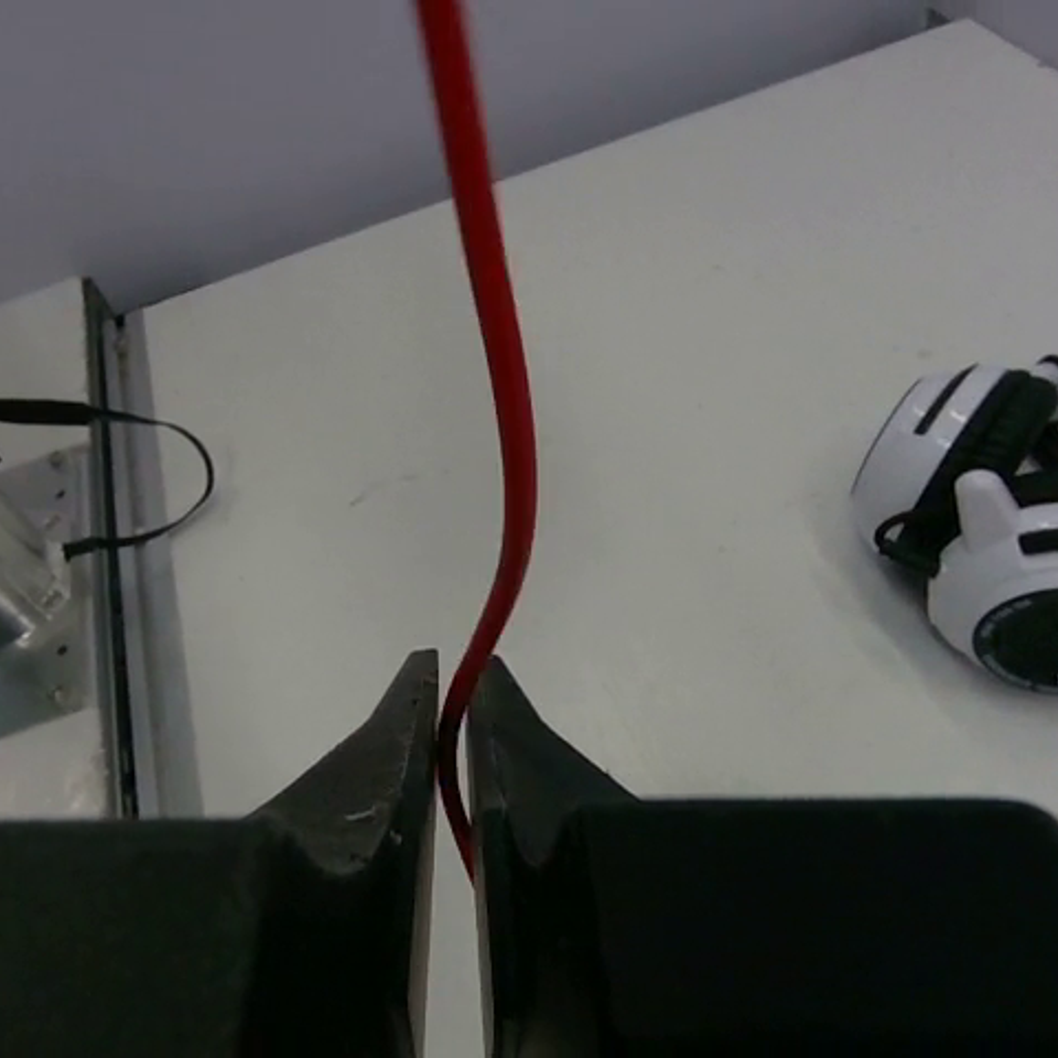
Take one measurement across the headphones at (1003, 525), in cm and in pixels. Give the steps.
Physical size ≈ 12.8 cm
Edge pixels: (1003, 369), (1003, 677)
Apparent size = 677 - 369 = 308 px
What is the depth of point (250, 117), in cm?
62.9
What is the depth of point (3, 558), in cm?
45.4
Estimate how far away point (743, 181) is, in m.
0.615
